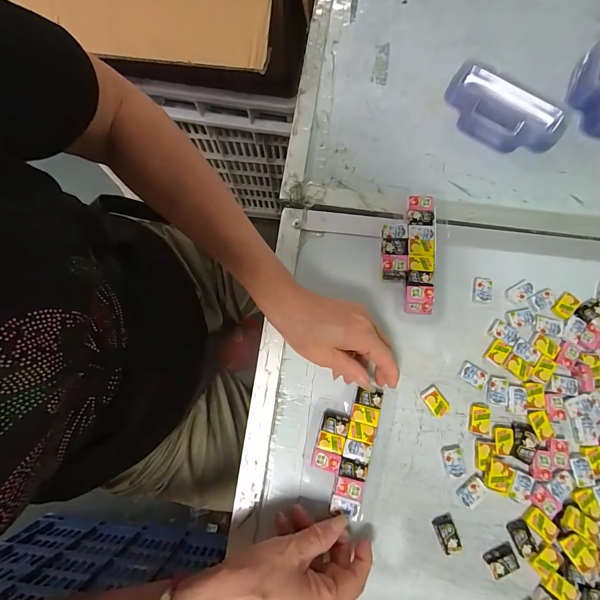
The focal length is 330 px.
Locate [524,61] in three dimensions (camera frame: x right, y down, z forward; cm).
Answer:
(28.1, -29.8, 41.1)

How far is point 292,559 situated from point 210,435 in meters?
0.220

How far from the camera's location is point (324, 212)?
0.385 metres

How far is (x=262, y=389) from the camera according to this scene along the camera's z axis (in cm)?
33.6

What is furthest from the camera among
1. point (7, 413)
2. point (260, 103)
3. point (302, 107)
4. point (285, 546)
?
point (260, 103)

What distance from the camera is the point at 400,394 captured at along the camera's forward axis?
1.092 feet

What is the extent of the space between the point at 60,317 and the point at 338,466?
0.841ft

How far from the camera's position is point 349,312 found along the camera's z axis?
0.280m

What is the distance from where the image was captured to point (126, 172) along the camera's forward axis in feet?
0.932

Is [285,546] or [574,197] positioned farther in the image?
[574,197]

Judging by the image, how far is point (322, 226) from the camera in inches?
14.94

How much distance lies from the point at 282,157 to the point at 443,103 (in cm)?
47.6

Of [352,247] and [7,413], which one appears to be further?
[352,247]

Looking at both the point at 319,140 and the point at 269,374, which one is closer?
the point at 269,374

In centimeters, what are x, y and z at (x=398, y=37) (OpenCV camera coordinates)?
(13.6, -36.4, 45.6)

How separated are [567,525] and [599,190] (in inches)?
14.24

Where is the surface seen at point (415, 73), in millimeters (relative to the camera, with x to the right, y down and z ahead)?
(153, -301, 437)

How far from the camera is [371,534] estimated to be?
0.302 m

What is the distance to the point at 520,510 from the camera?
0.306 meters

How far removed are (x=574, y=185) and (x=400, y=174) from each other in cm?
20.6

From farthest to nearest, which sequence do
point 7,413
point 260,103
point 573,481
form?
point 260,103, point 573,481, point 7,413

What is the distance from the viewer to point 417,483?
1.028ft

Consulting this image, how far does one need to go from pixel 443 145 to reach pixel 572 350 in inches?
10.64
